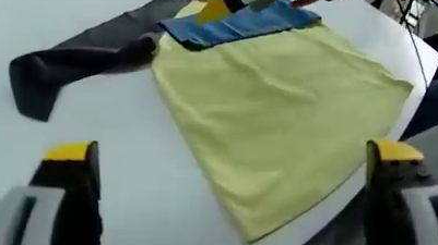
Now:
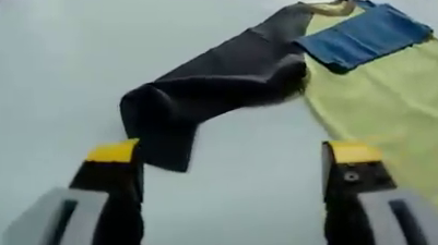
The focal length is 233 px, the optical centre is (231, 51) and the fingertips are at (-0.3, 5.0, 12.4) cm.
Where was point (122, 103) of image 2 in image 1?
[11, 67]
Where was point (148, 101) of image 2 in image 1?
[27, 66]
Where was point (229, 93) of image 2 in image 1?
[90, 61]
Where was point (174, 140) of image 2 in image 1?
[41, 97]
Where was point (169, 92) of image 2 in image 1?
[45, 58]
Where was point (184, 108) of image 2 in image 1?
[53, 72]
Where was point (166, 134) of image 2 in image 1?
[36, 92]
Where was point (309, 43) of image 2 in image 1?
[174, 24]
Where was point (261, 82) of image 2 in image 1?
[114, 53]
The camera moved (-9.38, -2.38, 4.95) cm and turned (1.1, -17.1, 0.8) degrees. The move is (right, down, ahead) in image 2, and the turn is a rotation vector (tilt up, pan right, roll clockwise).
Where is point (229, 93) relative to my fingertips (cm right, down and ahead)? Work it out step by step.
In image 1: (90, 61)
Lens distortion: too large to triangulate
Depth by eye ≈ 24.2 cm
Right of the camera = (x - centre x) × depth / focal length = (229 - 231) × 24.2 / 233 = -0.2 cm
Down from the camera = (y - centre y) × depth / focal length = (93 - 51) × 24.2 / 233 = 4.4 cm
From the fingertips = (right, down, depth) - fingertips = (-0.2, 4.4, 24.2) - (-0.3, 5.0, 12.4) = (0.1, -0.6, 11.8) cm
Between the fingers? no
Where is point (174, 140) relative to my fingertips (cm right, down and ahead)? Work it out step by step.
In image 1: (41, 97)
Lens distortion: too large to triangulate
Depth by eye ≈ 20.3 cm
Right of the camera ≈ -5.4 cm
Down from the camera ≈ 8.4 cm
From the fingertips = (right, down, depth) - fingertips = (-5.4, 8.4, 20.3) - (-0.3, 5.0, 12.4) = (-5.1, 3.4, 7.9) cm
Between the fingers? no
